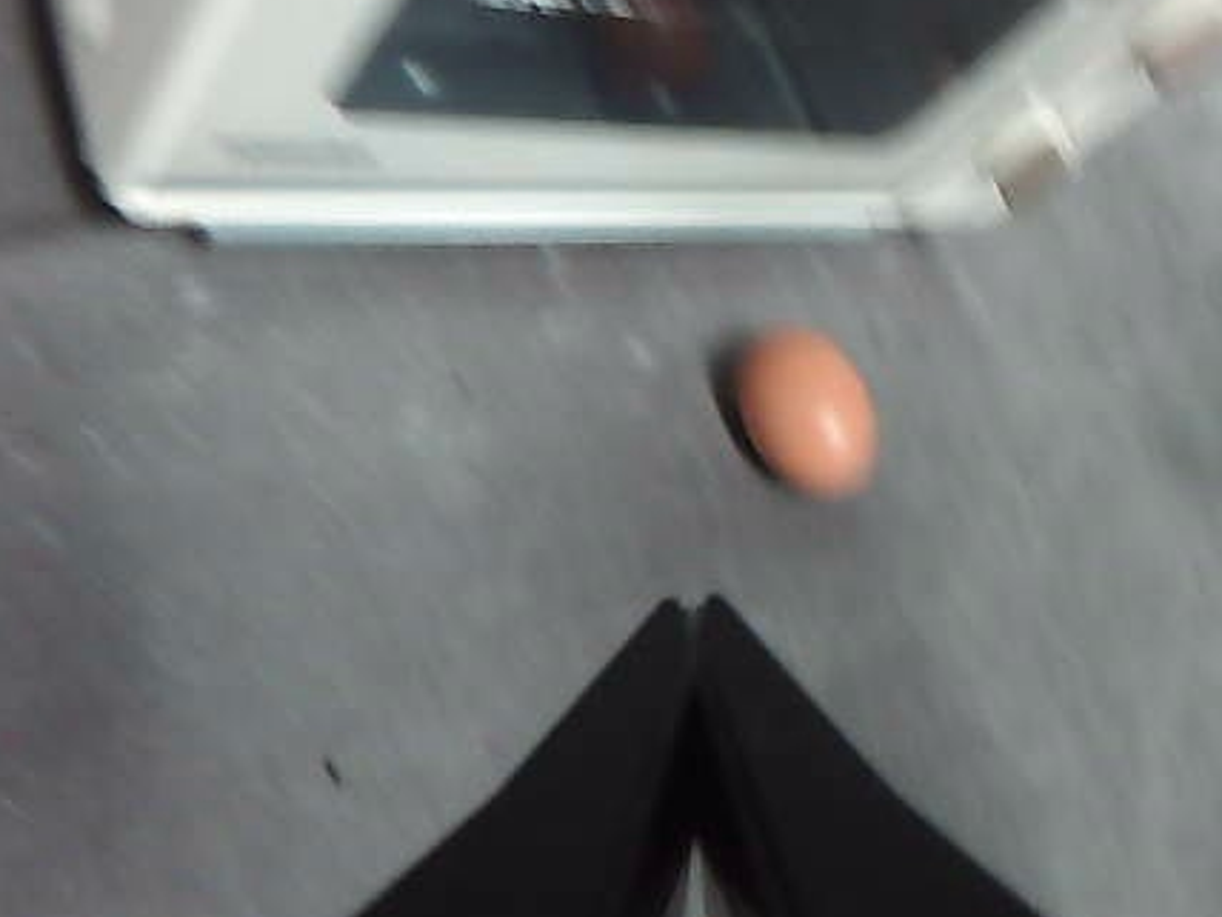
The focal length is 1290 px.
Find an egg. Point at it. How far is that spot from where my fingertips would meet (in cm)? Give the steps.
Where the fingertips would meet: pixel (706, 632), depth ≈ 12.3 cm
Egg: pixel (803, 398), depth ≈ 43.6 cm
Forward = object depth - fingertip depth = 43.6 - 12.3 = 31.3 cm
Right of the fingertips ≈ 3.5 cm
Down from the fingertips ≈ -0.4 cm
Straight-line distance = sqrt(forward^2 + right^2 + down^2) = sqrt(31.3^2 + 3.5^2 + (-0.4)^2) = 31.5 cm
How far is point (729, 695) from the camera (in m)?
0.10
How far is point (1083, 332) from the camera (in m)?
0.61
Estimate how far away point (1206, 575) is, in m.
0.56
